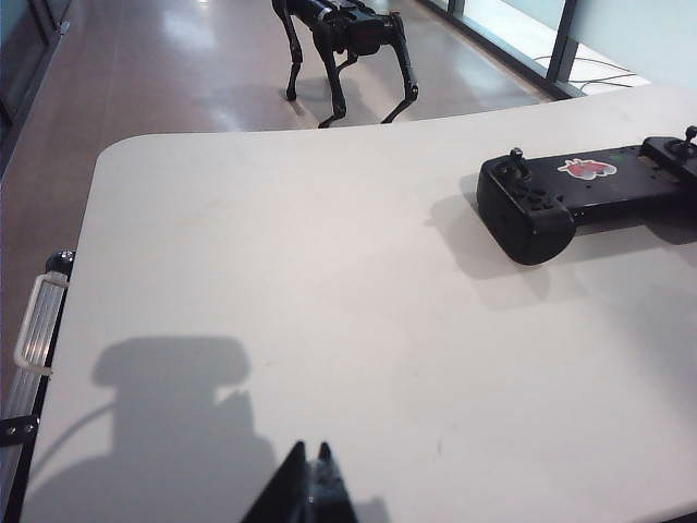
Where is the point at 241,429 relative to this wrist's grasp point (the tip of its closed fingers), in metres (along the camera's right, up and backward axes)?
(-0.057, -0.057, -0.187)

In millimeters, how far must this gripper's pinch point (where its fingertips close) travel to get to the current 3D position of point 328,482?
10

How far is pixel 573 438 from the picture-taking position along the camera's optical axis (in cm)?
28.2

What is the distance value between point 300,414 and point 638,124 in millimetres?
520

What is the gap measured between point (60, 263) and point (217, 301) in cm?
43.1

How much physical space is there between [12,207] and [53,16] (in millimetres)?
1740

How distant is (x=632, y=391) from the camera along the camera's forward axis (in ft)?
1.007

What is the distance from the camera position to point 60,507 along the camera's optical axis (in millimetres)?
247

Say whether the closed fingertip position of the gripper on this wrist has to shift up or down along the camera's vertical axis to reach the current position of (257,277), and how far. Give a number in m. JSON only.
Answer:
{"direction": "up", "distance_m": 0.027}

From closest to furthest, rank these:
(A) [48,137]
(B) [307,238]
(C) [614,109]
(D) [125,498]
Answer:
(D) [125,498]
(B) [307,238]
(C) [614,109]
(A) [48,137]

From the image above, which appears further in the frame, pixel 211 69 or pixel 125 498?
pixel 211 69

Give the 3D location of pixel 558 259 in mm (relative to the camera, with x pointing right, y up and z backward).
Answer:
(160, 2, -396)

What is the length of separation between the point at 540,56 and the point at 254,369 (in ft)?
8.252

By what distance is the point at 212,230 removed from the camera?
1.356 ft

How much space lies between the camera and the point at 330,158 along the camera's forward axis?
0.506 metres

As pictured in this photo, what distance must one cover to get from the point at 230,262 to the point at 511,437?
235 mm

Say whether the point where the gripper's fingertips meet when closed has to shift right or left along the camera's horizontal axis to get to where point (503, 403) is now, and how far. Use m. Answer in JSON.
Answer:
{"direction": "right", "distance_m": 0.097}

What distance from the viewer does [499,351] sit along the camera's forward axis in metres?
0.327

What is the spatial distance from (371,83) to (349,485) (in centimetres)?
229.7

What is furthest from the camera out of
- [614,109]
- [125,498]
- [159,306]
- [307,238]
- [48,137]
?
[48,137]

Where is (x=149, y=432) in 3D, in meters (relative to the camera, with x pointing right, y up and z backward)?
(-0.117, -0.095, -0.279)

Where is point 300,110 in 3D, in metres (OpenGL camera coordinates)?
(-0.248, 0.653, -2.123)

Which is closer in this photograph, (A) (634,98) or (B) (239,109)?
(A) (634,98)

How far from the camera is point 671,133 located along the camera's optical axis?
0.560 meters

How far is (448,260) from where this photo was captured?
0.393 meters

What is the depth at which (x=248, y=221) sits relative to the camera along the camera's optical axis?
16.68 inches

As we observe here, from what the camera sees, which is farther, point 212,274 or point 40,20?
point 40,20
